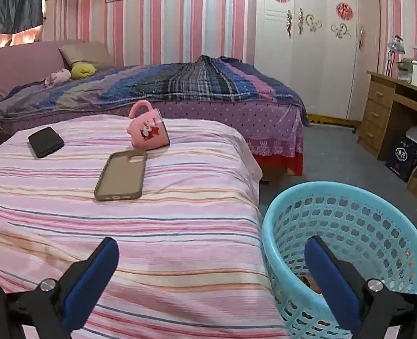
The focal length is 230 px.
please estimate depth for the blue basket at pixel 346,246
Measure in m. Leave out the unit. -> 0.35
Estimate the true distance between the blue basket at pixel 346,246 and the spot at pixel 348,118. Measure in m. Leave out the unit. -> 2.55
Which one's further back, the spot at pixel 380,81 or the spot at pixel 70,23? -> spot at pixel 70,23
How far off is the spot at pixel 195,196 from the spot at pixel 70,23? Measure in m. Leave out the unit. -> 3.29
